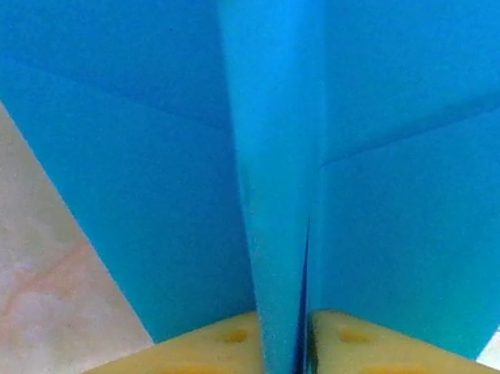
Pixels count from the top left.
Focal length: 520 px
The forward distance from the fingertips along the tool axis to the blue paper @ <490, 17> is 6 millimetres.
The alignment correction needed for the blue paper @ <490, 17> in the gripper's own frame is 28 millimetres to the right and 52 millimetres up.
